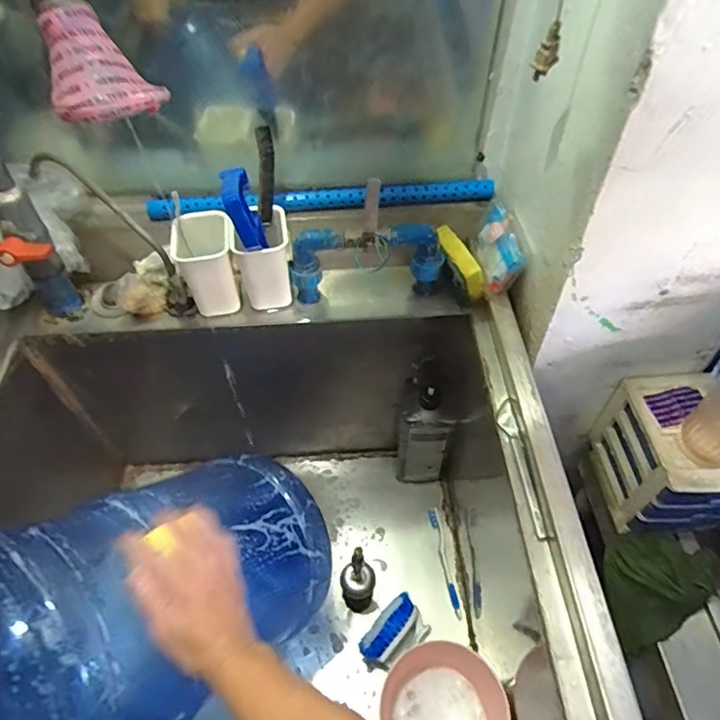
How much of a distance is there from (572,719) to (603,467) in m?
0.454

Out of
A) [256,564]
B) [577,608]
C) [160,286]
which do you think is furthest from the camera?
[160,286]

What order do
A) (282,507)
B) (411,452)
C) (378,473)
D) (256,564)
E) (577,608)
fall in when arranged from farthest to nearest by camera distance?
(378,473)
(411,452)
(282,507)
(256,564)
(577,608)

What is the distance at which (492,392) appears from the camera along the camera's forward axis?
26.03 inches

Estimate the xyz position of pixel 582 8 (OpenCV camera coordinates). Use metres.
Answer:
(0.209, -0.329, 0.501)

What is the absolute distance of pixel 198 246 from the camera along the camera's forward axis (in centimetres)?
70.9

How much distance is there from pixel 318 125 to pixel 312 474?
620 millimetres

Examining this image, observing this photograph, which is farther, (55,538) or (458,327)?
(458,327)

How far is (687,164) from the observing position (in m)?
0.481

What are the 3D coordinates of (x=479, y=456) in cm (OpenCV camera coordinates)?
(20.9, 16.9, 93.8)

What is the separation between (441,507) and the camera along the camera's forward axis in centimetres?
98.2

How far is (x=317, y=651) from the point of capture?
85.8cm

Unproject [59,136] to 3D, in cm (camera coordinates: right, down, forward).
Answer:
(-39.3, -29.2, 69.9)

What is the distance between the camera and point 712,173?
49.0 cm

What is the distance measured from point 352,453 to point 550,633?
1.963 feet

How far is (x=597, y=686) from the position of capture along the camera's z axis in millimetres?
447

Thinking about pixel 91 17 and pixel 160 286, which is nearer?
pixel 91 17

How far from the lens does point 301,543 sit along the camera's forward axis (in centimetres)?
65.5

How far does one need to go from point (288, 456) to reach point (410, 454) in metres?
0.262

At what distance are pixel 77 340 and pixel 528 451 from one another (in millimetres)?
614

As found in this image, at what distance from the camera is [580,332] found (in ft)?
2.157

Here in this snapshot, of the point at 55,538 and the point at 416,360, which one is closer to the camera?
the point at 55,538

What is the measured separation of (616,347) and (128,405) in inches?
30.36
